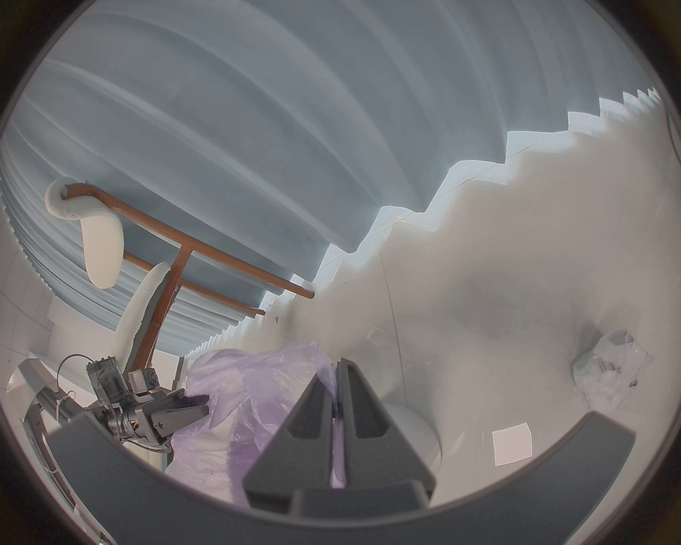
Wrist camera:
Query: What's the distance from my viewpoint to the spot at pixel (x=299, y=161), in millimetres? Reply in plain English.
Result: About 333 mm from the camera.
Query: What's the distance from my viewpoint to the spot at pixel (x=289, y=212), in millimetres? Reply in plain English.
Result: About 482 mm from the camera.
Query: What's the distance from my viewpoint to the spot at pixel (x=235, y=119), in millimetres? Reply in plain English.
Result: About 240 mm from the camera.
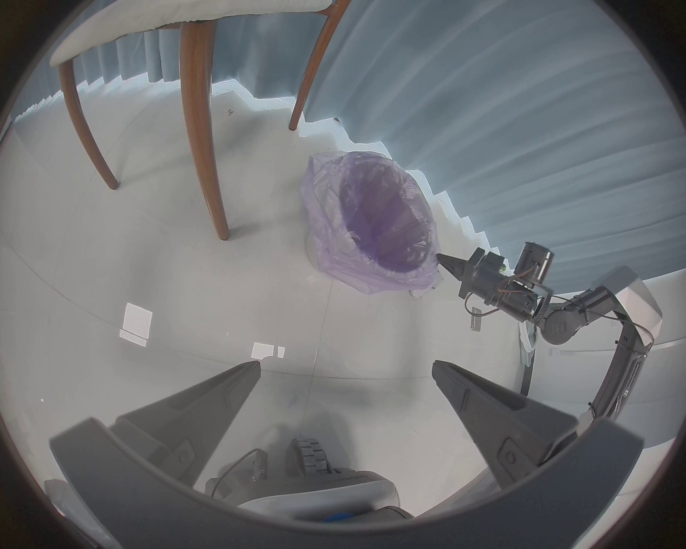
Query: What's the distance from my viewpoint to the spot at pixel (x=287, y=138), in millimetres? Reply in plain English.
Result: About 496 mm from the camera.
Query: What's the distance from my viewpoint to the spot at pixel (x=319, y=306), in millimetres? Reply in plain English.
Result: About 520 mm from the camera.
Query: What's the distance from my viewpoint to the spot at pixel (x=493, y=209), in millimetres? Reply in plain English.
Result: About 694 mm from the camera.
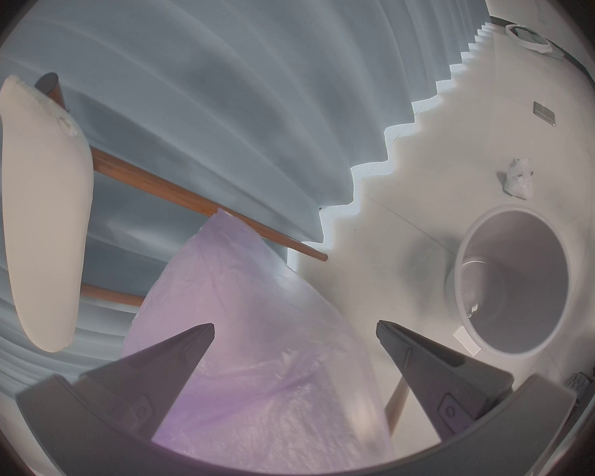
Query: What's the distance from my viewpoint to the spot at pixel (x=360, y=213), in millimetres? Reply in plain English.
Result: About 581 mm from the camera.
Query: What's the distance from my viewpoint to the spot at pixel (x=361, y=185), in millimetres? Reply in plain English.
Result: About 608 mm from the camera.
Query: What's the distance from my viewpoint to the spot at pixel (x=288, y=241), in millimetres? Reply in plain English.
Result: About 425 mm from the camera.
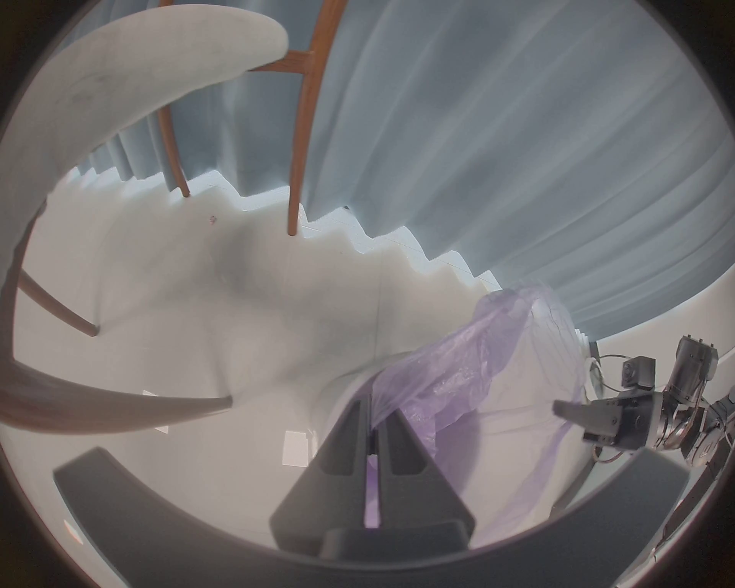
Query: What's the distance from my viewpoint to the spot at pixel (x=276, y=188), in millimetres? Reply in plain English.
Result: About 519 mm from the camera.
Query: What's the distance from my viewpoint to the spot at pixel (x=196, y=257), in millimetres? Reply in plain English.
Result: About 376 mm from the camera.
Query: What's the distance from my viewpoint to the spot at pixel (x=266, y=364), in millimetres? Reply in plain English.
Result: About 364 mm from the camera.
